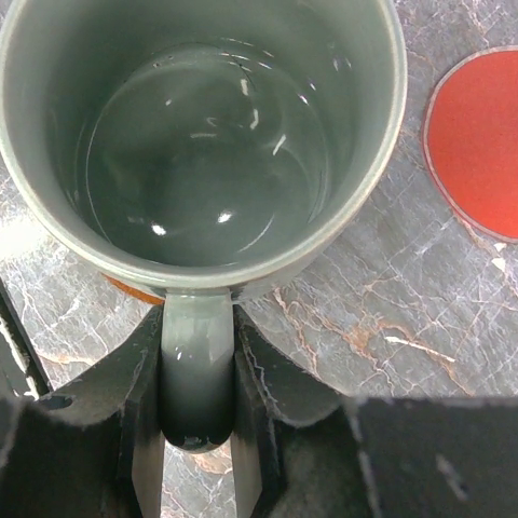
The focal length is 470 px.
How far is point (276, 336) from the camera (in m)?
0.211
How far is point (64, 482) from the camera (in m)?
0.052
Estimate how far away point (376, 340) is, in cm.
21.1
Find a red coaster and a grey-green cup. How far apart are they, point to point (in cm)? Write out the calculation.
Red coaster: at (512, 128), depth ≈ 21.0 cm
Grey-green cup: at (200, 116), depth ≈ 15.8 cm
Difference in the image plane ≈ 14.2 cm
Depth difference = 21.0 - 15.8 = 5.2 cm
Distance = √(difference in the image plane² + depth difference²) = √(14.2² + 5.2²) = 15.1 cm
